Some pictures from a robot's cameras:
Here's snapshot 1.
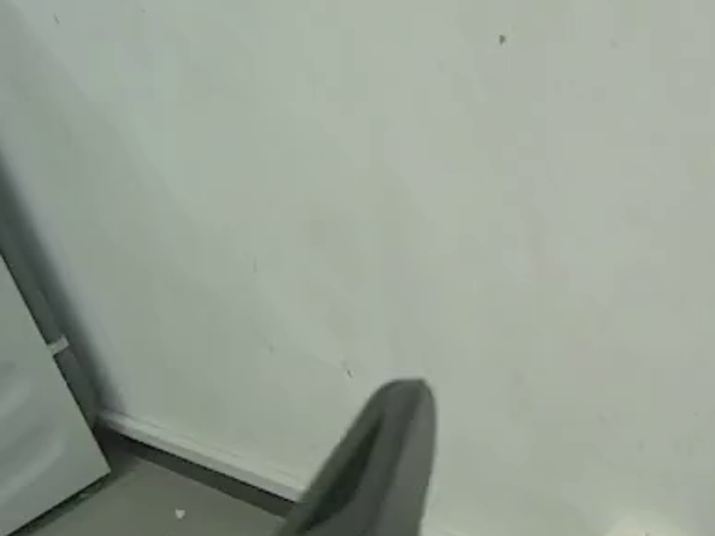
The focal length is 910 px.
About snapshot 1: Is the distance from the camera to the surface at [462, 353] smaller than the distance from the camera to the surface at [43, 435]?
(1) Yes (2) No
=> (1)
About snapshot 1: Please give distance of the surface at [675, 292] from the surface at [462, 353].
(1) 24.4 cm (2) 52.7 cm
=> (1)
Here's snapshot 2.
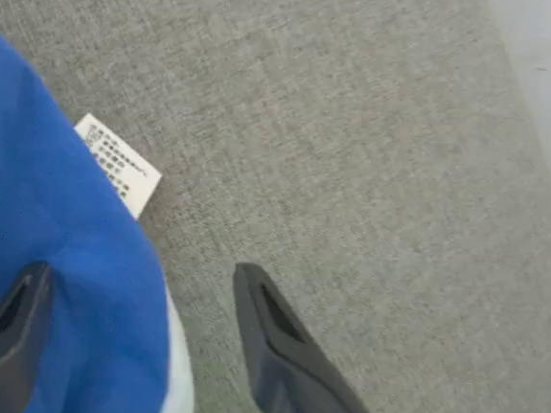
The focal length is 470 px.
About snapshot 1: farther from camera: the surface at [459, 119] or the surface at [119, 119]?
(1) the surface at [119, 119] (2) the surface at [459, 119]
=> (1)
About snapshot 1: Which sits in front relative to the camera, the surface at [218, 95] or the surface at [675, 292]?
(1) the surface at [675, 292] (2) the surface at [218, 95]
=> (1)
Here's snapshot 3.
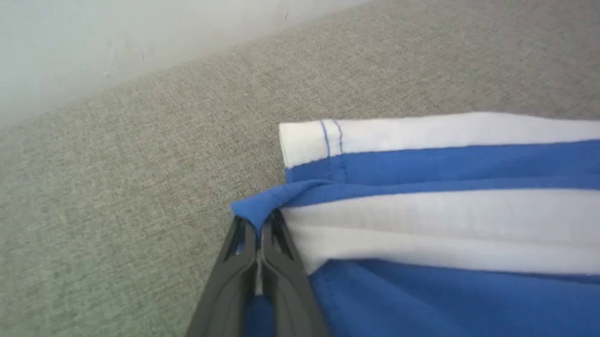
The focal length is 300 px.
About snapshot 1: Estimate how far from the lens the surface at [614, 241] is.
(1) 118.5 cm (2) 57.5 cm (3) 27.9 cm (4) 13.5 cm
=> (2)
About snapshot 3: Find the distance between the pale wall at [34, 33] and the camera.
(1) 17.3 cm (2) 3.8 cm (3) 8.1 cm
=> (1)
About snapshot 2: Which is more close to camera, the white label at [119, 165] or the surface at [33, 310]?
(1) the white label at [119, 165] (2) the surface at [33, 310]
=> (2)
